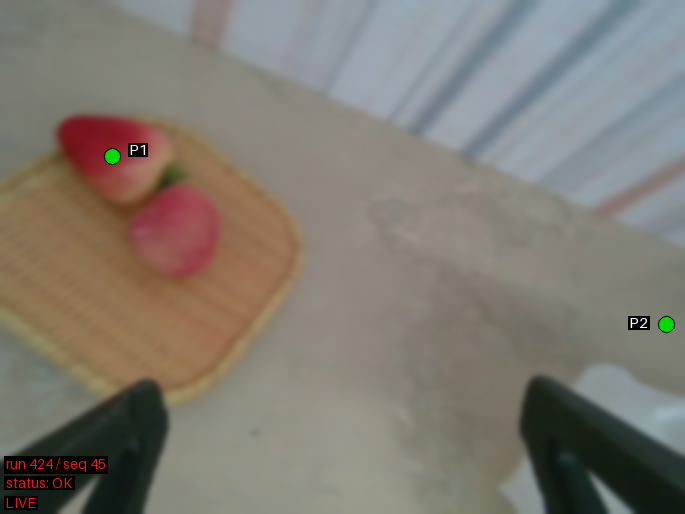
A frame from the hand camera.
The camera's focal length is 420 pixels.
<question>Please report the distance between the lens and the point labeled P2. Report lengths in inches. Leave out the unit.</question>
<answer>23.3</answer>
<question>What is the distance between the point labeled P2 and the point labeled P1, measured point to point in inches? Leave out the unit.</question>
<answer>28.2</answer>
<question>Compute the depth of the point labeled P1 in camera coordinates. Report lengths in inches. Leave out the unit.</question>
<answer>11.1</answer>
